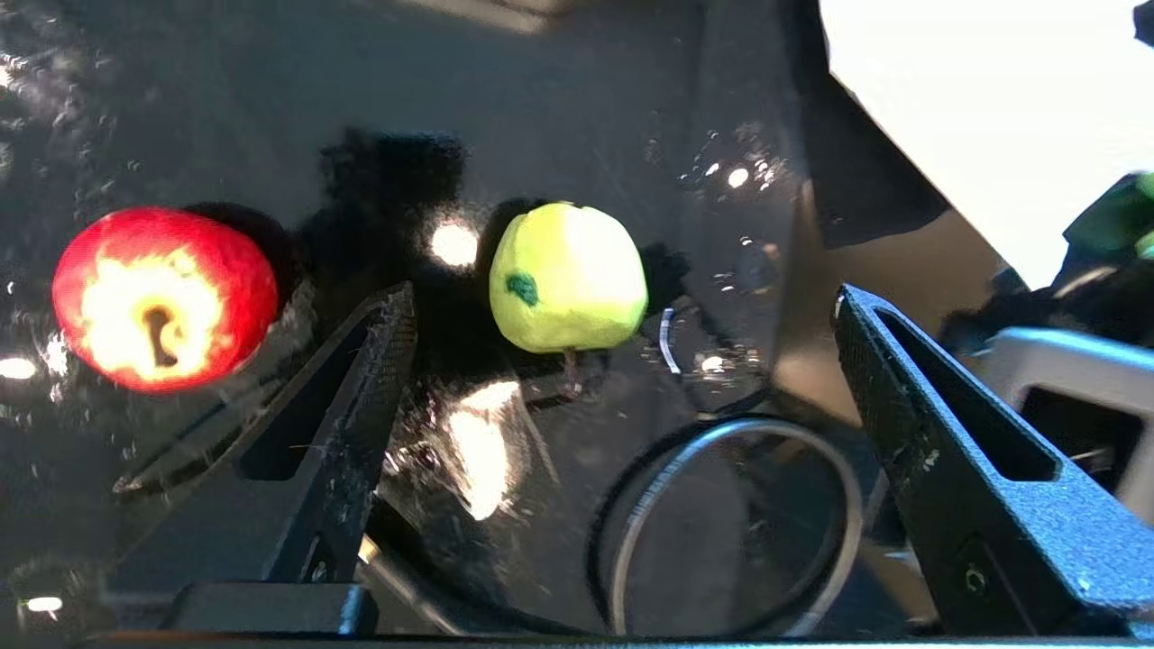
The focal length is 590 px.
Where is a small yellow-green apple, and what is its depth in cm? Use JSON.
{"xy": [568, 277], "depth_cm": 11.8}
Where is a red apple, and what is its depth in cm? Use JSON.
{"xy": [164, 297], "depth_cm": 10.1}
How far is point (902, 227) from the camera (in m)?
0.180
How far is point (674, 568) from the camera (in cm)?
18.4
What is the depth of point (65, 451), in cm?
12.8
